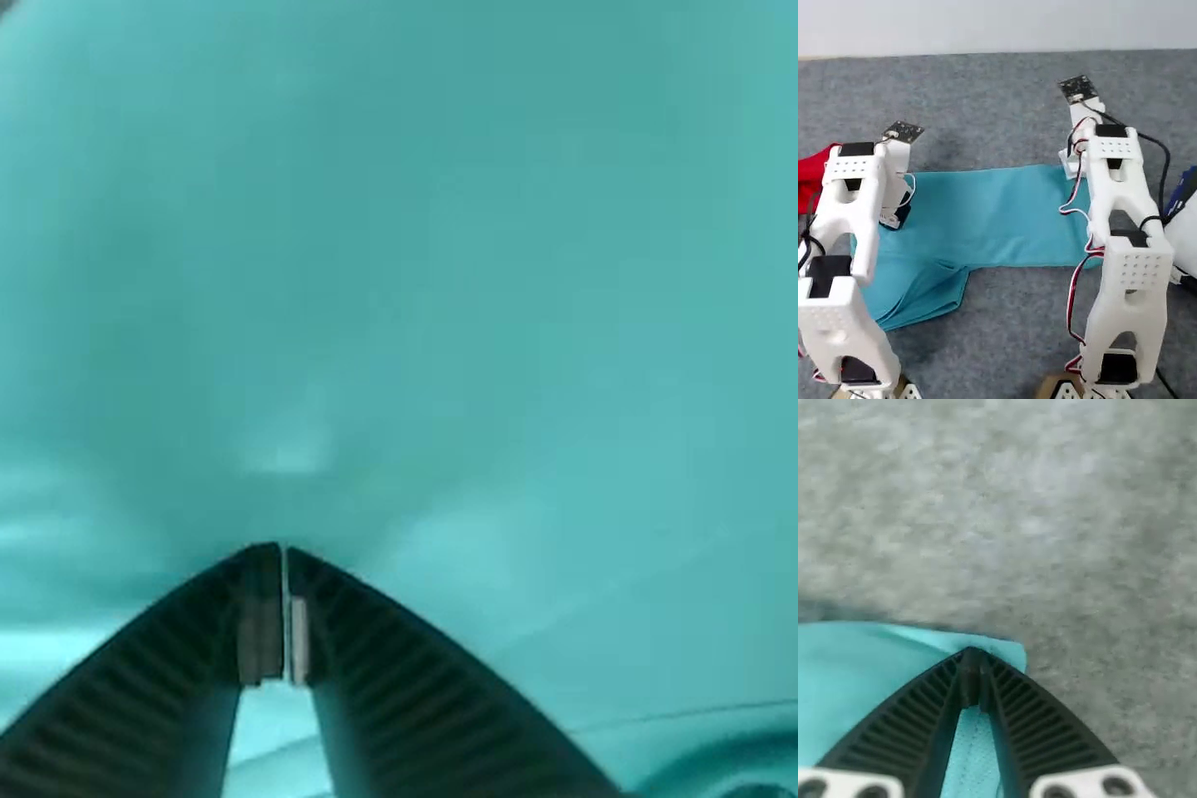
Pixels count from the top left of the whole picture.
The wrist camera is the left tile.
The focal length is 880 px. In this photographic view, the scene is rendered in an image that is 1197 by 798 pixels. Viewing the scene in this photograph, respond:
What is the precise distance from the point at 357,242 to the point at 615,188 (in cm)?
3.4

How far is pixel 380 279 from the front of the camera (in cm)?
11.8

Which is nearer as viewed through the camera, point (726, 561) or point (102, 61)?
point (102, 61)

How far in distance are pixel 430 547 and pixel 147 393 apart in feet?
0.158

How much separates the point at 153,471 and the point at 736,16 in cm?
9.5

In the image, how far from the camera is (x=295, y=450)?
124mm

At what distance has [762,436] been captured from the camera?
0.440 feet

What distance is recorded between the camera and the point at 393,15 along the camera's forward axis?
105mm

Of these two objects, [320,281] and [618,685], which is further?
[618,685]

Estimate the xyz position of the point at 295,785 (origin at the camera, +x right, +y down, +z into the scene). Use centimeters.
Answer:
(-1.8, 6.6, 14.8)

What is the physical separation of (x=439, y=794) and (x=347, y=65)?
8.2 centimetres

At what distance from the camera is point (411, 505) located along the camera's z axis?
0.130 m

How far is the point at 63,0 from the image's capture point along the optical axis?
0.100m

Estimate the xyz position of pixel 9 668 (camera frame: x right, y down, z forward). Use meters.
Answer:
(-0.059, 0.040, 0.128)

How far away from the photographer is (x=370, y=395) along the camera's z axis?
124 mm

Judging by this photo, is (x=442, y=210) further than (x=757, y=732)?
No

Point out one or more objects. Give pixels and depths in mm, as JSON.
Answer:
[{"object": "teal shirt", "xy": [361, 281], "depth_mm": 117}]

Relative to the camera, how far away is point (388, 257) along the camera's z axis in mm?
117
